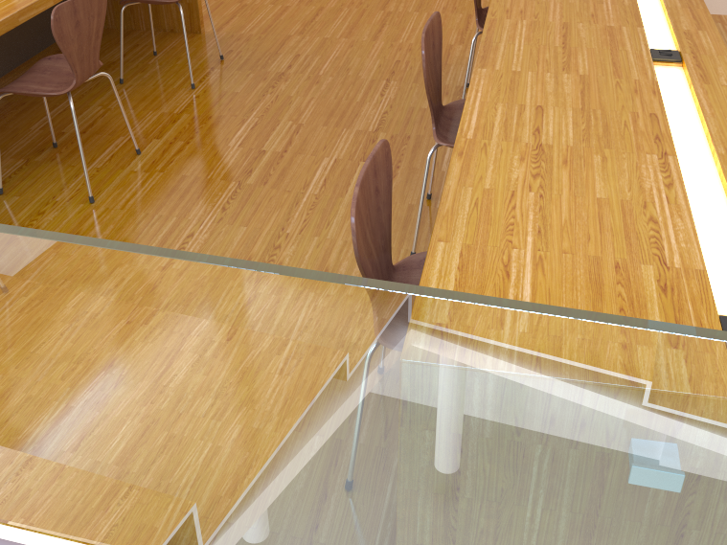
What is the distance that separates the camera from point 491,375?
1274mm

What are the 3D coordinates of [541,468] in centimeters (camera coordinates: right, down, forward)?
(28, 31, 135)

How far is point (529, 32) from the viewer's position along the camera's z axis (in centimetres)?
276

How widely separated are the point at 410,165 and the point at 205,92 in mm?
1201

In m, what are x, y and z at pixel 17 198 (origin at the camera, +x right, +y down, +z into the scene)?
(-1.26, -0.27, 3.10)

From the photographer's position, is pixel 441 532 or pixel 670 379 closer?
pixel 670 379

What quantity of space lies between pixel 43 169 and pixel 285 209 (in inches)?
40.2

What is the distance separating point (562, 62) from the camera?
2.51 metres

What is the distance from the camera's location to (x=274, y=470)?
60.0 inches

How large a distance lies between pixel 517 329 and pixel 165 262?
0.55 metres

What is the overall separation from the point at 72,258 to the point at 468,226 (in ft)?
2.52

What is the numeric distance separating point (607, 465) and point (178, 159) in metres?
2.45

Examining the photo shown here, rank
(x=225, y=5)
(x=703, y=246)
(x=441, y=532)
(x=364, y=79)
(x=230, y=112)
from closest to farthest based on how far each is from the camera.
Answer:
(x=441, y=532) < (x=703, y=246) < (x=230, y=112) < (x=364, y=79) < (x=225, y=5)

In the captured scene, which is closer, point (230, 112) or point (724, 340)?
point (724, 340)

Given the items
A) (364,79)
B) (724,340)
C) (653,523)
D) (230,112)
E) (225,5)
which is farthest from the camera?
(225,5)

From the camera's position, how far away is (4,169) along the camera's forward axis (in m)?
3.31

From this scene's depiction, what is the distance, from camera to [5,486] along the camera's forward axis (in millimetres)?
1782

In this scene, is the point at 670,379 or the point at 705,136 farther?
the point at 705,136

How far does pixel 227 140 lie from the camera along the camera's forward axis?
11.5 ft

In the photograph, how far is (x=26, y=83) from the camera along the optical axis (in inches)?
120

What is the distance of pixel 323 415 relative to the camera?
1417 millimetres

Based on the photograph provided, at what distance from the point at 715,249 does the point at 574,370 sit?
2.06 ft

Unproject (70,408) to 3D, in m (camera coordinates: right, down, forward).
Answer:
(-0.54, 0.25, 1.59)
